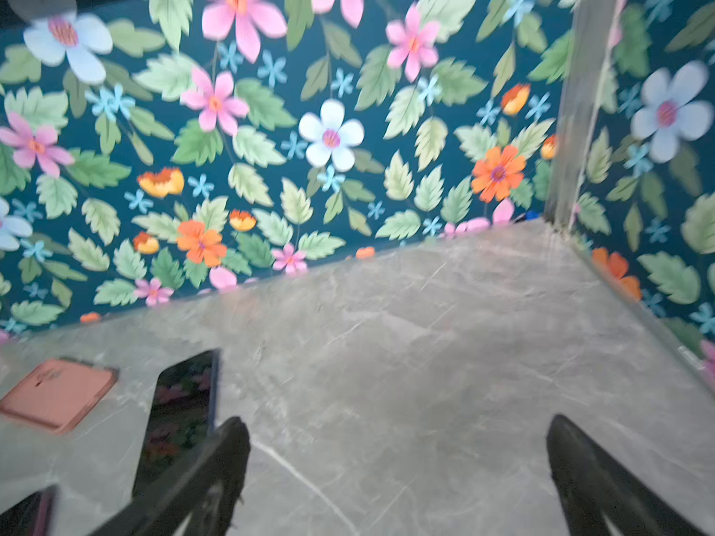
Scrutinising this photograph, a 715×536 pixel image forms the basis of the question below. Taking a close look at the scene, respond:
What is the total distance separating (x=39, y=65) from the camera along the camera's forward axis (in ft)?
1.24

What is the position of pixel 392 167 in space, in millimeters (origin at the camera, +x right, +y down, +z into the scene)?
(55, -138, 435)

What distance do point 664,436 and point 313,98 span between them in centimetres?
48.4

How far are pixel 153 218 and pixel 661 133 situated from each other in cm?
67.4

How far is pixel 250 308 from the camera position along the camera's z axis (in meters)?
0.50

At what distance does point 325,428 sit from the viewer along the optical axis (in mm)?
321

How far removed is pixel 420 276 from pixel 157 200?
401mm

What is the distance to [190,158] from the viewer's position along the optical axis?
43.6cm

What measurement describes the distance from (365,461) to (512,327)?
21.1 centimetres

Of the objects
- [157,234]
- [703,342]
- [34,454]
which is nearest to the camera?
[703,342]

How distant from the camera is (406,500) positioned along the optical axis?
10.09 inches

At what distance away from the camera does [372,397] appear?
0.33 meters

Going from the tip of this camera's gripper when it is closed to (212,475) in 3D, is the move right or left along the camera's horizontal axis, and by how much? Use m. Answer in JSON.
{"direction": "left", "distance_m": 0.047}

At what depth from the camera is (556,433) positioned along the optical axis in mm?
84

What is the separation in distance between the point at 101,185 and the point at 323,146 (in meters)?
0.31

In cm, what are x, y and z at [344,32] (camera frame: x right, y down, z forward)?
(-1.2, -25.4, 34.3)

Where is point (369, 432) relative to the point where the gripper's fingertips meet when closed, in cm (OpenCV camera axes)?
(0.4, 10.5, 20.9)

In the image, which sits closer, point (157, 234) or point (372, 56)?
point (372, 56)

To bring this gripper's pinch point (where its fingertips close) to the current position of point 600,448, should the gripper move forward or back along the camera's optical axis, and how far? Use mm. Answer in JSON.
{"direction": "back", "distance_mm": 21}

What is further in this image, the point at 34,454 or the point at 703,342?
the point at 34,454

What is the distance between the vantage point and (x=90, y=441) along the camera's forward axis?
396 mm

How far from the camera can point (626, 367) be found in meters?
0.27

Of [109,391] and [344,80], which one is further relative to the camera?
[109,391]

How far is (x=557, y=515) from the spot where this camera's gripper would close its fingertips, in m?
0.23

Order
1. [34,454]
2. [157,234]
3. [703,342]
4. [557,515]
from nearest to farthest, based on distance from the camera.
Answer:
1. [557,515]
2. [703,342]
3. [34,454]
4. [157,234]

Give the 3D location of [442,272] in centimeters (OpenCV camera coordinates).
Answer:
(13.0, 0.6, 43.9)
